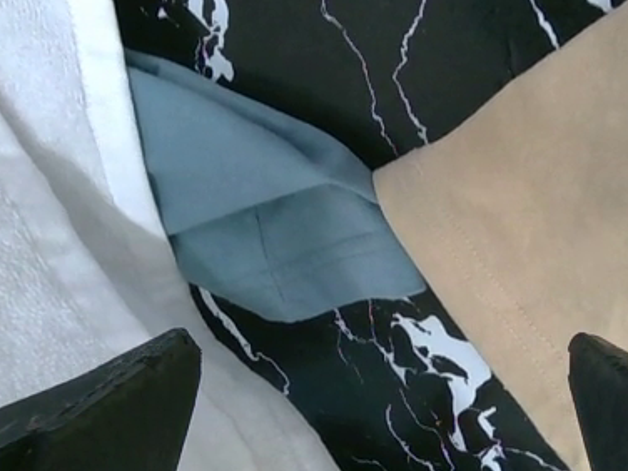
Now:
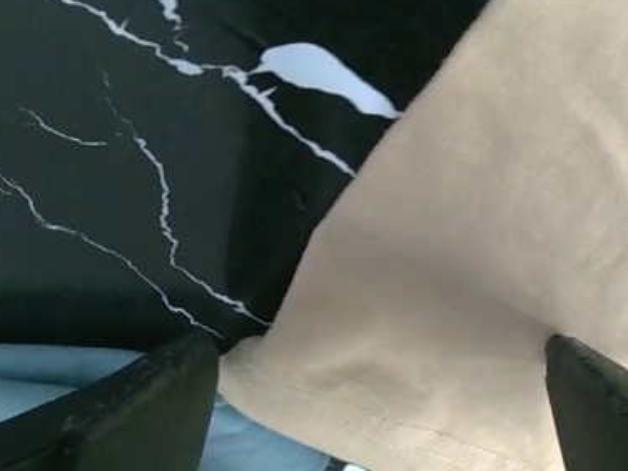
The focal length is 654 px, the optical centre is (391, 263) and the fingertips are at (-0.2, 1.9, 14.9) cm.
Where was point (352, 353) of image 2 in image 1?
[488, 197]
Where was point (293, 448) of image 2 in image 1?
[404, 261]
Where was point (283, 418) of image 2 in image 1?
[410, 226]
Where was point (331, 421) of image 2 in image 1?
[445, 249]
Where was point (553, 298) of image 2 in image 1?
out of view
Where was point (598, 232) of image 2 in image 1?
out of view
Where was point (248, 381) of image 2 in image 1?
[404, 178]
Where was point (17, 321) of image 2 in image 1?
[262, 85]
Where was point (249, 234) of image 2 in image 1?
[459, 72]
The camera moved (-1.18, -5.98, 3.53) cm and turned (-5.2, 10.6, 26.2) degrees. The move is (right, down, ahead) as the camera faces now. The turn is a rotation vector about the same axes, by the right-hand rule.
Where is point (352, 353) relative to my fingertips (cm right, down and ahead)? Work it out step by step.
In image 1: (488, 197)
Lens distortion: small
With the camera's turn undone = (488, 197) rotated by (5.2, -10.6, -26.2) degrees = (318, 130)
Disparity in y = 130 − 353 = -223 px
Pixels from centre = 130 − 263 = -133 px
Depth = (focal length × move down − pixels from centre × move ahead) ÷ disparity = (654 × (-5.98) − (-133) × 3.53) ÷ (-223) = (-3910.92 − (-469.49)) ÷ (-223) = -3441.43 ÷ (-223) = 15.4 cm
Right of the camera = (x − centre x) × depth ÷ focal length = (352 − 391) × 15.4 ÷ 654 = -0.9 cm
Down from the camera = (y − centre y) × depth ÷ focal length = (353 − 263) × 15.4 ÷ 654 = 2.1 cm
From the fingertips = (right, down, depth) − fingertips = (-0.9, 2.1, 15.4) − (-0.2, 1.9, 14.9) = (-0.7, 0.2, 0.5) cm
Between the fingers? yes
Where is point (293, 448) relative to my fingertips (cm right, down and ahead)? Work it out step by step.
In image 1: (404, 261)
Lens distortion: small
With the camera's turn undone = (404, 261) rotated by (5.2, -10.6, -26.2) degrees = (270, 225)
Disparity in y = 225 − 448 = -223 px
Pixels from centre = 225 − 263 = -38 px
Depth = (focal length × move down − pixels from centre × move ahead) ÷ disparity = (654 × (-5.98) − (-38) × 3.53) ÷ (-223) = (-3910.92 − (-134.14)) ÷ (-223) = -3776.78 ÷ (-223) = 16.9 cm
Right of the camera = (x − centre x) × depth ÷ focal length = (293 − 391) × 16.9 ÷ 654 = -2.5 cm
Down from the camera = (y − centre y) × depth ÷ focal length = (448 − 263) × 16.9 ÷ 654 = 4.8 cm
From the fingertips = (right, down, depth) − fingertips = (-2.5, 4.8, 16.9) − (-0.2, 1.9, 14.9) = (-2.3, 2.9, 2.0) cm
Between the fingers? no
